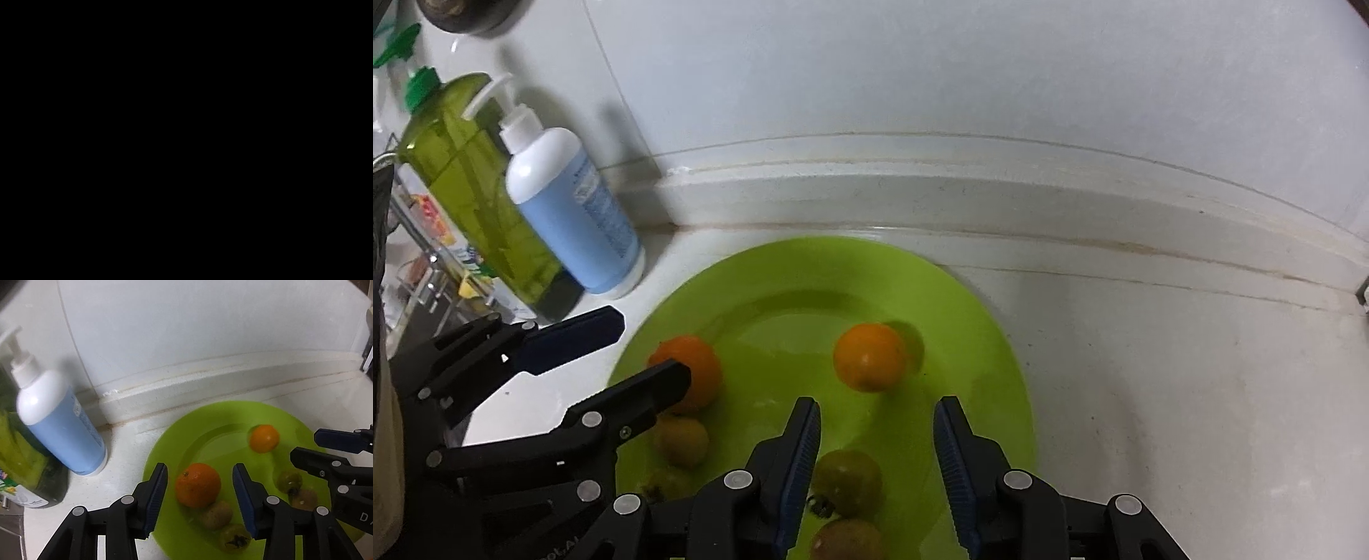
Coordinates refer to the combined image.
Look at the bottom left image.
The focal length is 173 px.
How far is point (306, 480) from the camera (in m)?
0.167
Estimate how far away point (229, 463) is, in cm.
19.0
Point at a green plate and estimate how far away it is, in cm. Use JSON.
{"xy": [174, 452], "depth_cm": 18.8}
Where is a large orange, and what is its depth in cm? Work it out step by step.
Pixel: (197, 485)
Endpoints: (174, 486), (221, 486)
Size in pixels = 221 - 174 = 47 px
Physical size ≈ 4.1 cm
Distance from the camera = focal length · physical size / size in pixels = 173 · 4.1 / 47 = 15.1 cm
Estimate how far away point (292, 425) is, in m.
0.207
